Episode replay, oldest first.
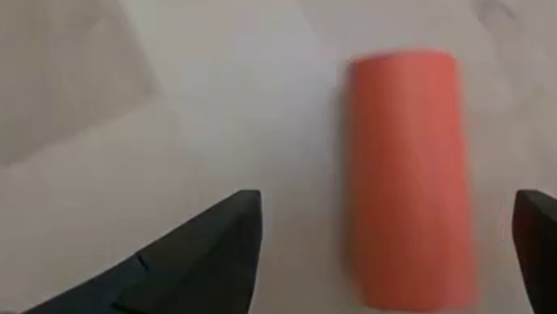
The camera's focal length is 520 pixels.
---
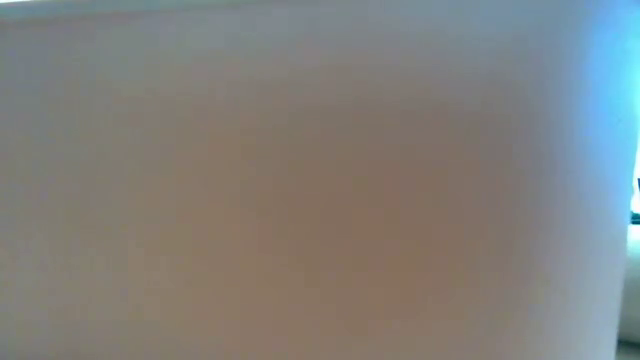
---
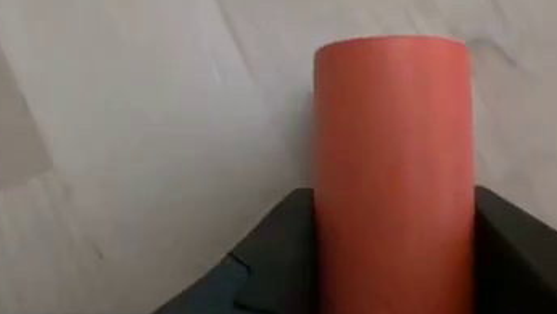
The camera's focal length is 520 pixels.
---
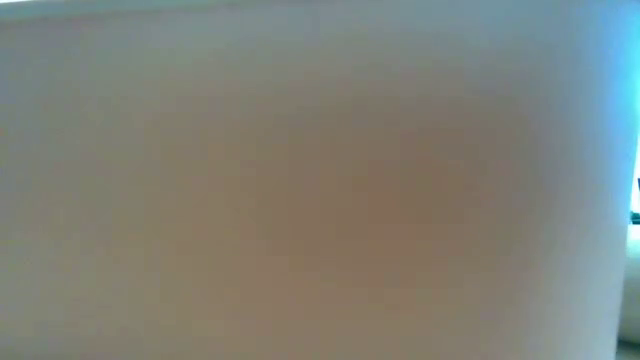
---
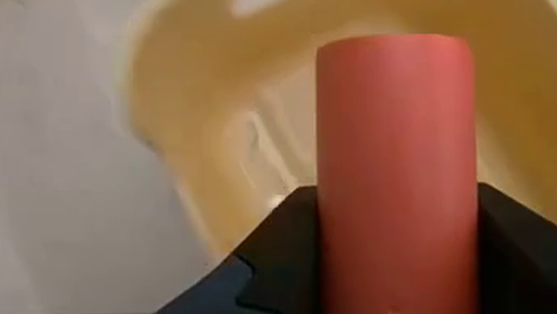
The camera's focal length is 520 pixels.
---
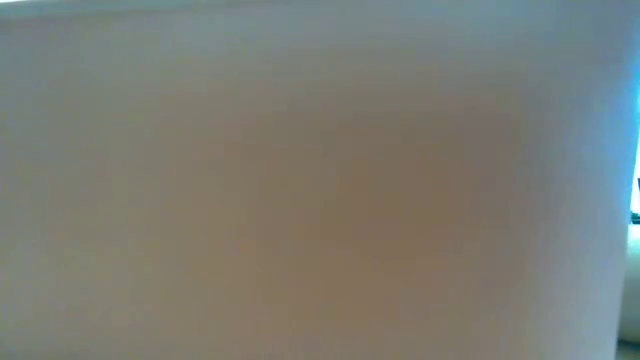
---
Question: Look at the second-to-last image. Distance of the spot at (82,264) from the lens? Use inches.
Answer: Looks like 6.6in.

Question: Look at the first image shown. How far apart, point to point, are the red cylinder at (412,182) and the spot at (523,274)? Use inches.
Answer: That's roughly 1.2in.

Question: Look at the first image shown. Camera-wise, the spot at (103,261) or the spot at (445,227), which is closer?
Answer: That's the spot at (445,227).

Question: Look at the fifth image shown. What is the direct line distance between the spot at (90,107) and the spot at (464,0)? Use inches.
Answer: Looks like 4.8in.

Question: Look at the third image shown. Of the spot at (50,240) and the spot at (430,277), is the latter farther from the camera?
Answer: no

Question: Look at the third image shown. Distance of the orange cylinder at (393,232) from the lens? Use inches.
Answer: About 3.2in.

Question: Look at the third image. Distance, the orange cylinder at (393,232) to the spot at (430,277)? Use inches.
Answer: Approximately 0.4in.

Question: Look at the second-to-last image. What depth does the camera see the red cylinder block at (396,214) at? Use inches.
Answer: That's 3.1in.

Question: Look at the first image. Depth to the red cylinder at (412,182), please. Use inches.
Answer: Depth: 4.6in.

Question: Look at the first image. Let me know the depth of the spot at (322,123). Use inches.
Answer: The camera is 5.8in from the spot at (322,123).

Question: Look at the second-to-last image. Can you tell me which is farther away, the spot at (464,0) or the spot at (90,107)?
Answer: Farther: the spot at (90,107)

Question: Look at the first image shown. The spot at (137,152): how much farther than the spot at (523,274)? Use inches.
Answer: My estimate is 1.9in.

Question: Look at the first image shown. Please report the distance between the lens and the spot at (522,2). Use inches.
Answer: It's roughly 5.8in from the lens.

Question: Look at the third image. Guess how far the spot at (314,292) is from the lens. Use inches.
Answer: Roughly 3.7in from the viewpoint.

